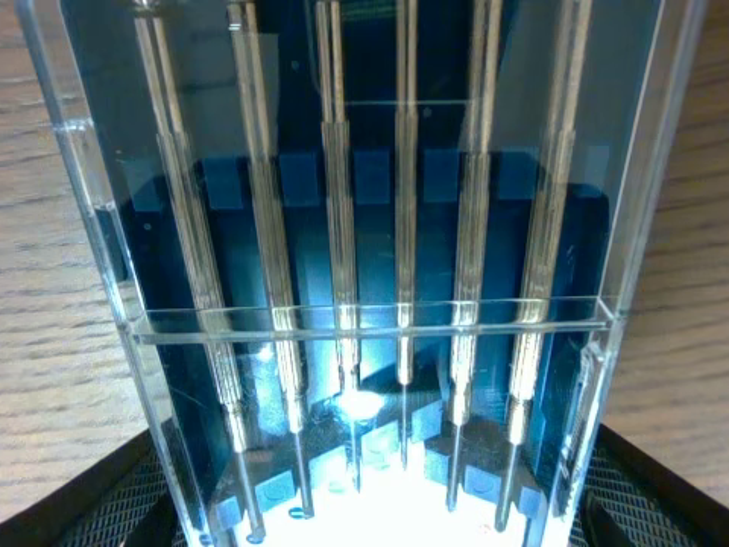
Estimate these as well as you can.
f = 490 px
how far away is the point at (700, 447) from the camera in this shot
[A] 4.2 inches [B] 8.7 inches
A
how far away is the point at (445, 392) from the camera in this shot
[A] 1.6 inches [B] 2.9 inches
B
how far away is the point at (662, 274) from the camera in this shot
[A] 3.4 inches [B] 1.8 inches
A
